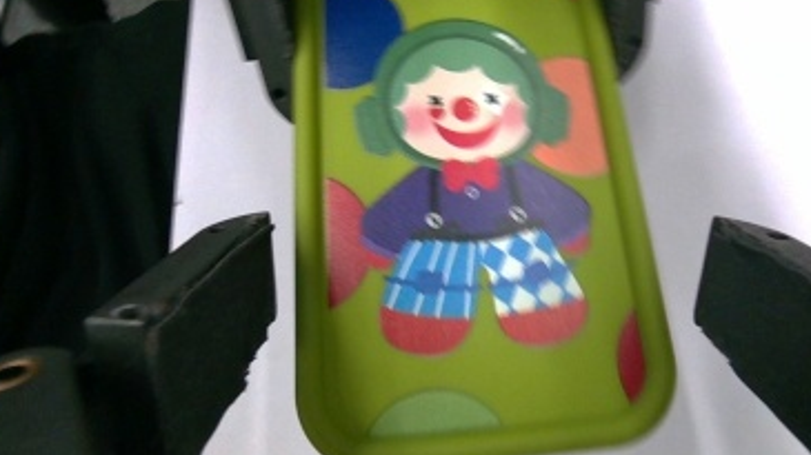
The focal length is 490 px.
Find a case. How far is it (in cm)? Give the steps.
Position in the image: (478, 387)
Edges: (297, 198), (639, 195)
Size in the image = √((639 - 297)² + (198 - 195)²) = 342 px
Physical size ≈ 7.2 cm
Distance = focal length × physical size / size in the image = 490 × 7.2 / 342 = 10.3 cm
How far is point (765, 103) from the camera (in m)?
0.195
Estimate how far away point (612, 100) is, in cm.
11.4
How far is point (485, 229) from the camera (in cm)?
10.5
